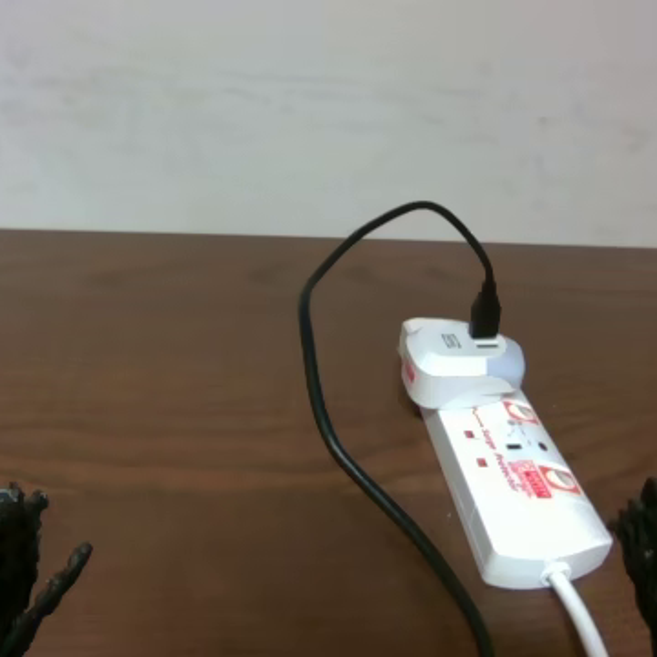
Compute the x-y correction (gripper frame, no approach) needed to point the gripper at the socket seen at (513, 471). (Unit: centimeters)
Right 10.0 centimeters, then down 12.5 centimeters
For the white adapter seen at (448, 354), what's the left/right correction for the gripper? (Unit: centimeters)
Right 7.3 centimeters
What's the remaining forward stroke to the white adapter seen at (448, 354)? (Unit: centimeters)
23.4 centimeters
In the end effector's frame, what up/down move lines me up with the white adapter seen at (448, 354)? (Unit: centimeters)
Down 8.7 centimeters
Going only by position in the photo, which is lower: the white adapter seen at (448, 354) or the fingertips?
The fingertips
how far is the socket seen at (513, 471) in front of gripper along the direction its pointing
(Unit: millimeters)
177 millimeters
